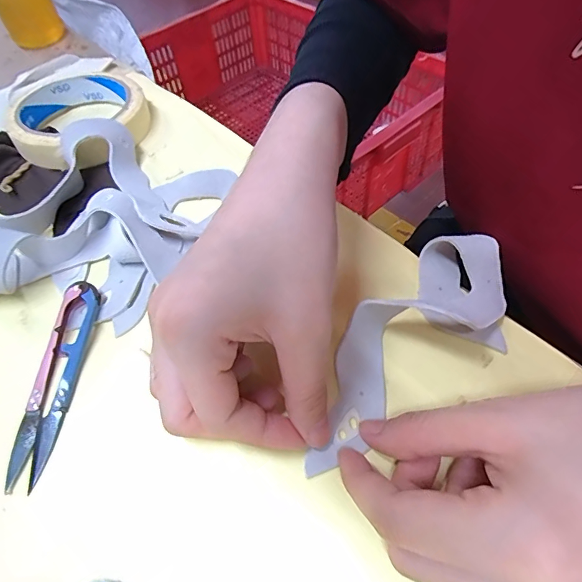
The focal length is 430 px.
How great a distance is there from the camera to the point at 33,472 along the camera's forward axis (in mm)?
186

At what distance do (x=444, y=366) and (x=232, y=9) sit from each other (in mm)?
1049

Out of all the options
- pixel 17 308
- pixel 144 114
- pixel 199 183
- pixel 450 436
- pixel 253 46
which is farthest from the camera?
pixel 253 46

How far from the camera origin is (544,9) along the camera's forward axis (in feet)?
0.639

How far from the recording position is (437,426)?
162mm

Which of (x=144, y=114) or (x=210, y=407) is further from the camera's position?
(x=144, y=114)

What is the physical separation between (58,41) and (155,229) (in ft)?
1.040

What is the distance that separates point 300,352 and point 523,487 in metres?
0.084

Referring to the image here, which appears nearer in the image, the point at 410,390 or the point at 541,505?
the point at 541,505

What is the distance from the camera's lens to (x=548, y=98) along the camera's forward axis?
21.6cm

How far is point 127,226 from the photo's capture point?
23.6 centimetres

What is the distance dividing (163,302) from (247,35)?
1.081 meters

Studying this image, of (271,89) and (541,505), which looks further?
(271,89)

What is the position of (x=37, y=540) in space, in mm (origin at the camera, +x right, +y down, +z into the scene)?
(-103, 102, 173)

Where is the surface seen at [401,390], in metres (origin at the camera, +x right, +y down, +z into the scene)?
(0.053, 0.047, 0.203)

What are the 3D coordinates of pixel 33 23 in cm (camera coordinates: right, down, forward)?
(-24.7, -25.6, 40.9)

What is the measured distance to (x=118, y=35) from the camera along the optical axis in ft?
2.260

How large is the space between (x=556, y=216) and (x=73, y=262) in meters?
0.278

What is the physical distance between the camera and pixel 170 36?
91.5 centimetres

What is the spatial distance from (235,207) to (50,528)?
15.3 cm

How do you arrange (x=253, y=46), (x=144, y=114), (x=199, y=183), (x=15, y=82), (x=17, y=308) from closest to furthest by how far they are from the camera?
(x=17, y=308) < (x=199, y=183) < (x=144, y=114) < (x=15, y=82) < (x=253, y=46)

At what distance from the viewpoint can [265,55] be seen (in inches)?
42.14

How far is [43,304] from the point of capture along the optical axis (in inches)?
9.46
